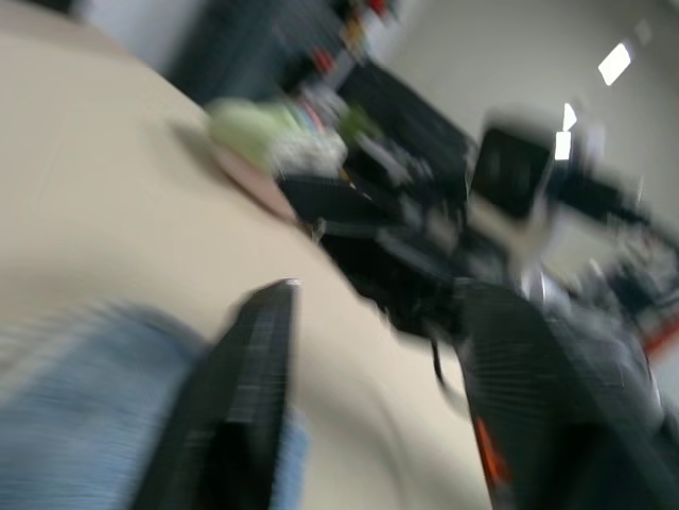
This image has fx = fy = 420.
Between the spot at pixel (73, 471) and the spot at pixel (480, 210), the one lying at greater depth is the spot at pixel (480, 210).
The z-distance from the camera to the spot at pixel (509, 227) is 7.6 in.
Between the spot at pixel (59, 421) and the spot at pixel (482, 170), the one lying at greater depth is the spot at pixel (482, 170).
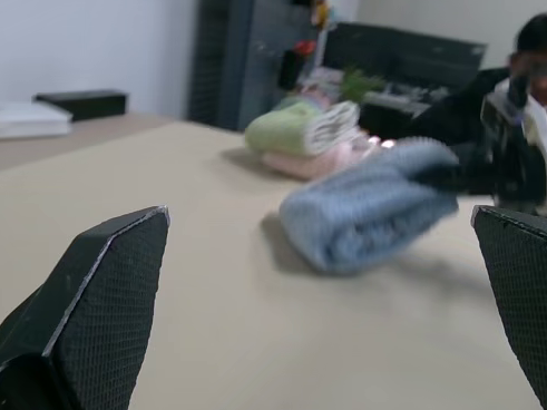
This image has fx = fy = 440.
Between the spot at pixel (381, 225) and the spot at pixel (259, 119), the one lying at greater depth is the spot at pixel (259, 119).
The z-distance from the camera to the spot at pixel (117, 103) is 29.9 in.
Between the spot at pixel (504, 86) and the spot at pixel (93, 381), the one lying at greater depth is the spot at pixel (504, 86).
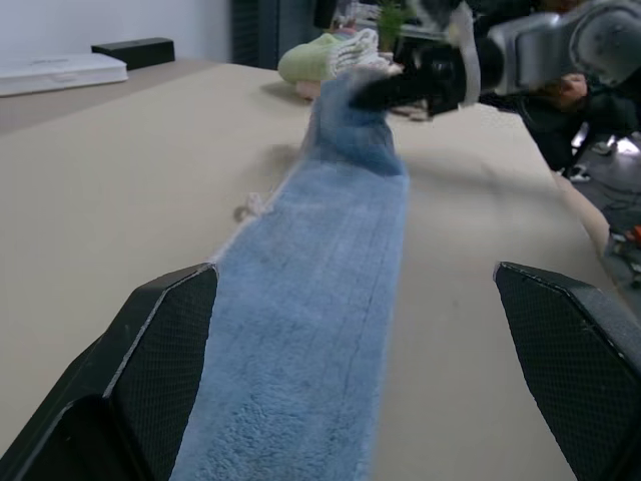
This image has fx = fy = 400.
Between the spot at pixel (582, 414) and the spot at pixel (515, 50), the one lying at greater depth is the spot at pixel (515, 50).
The z-distance from the camera to the spot at pixel (287, 198) is 12.9 in.
Between the spot at pixel (495, 175) and the spot at pixel (563, 230), the one lying at greater depth is the spot at pixel (495, 175).
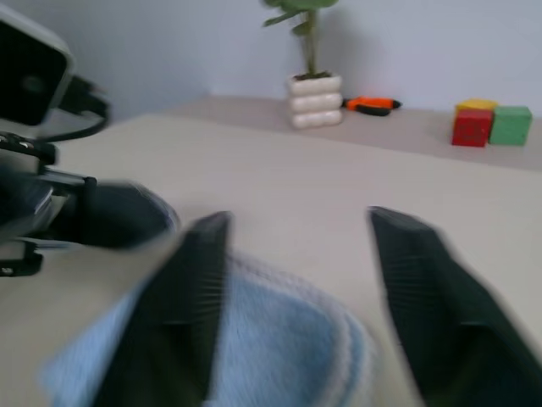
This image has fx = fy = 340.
Between the spot at pixel (91, 101) and the spot at pixel (305, 48), the one lying at greater depth is the spot at pixel (305, 48).
The z-distance from the camera to the spot at pixel (30, 79) is 6.1 in.
Between the spot at pixel (24, 246) and the spot at pixel (412, 265), the one lying at greater depth is the spot at pixel (24, 246).
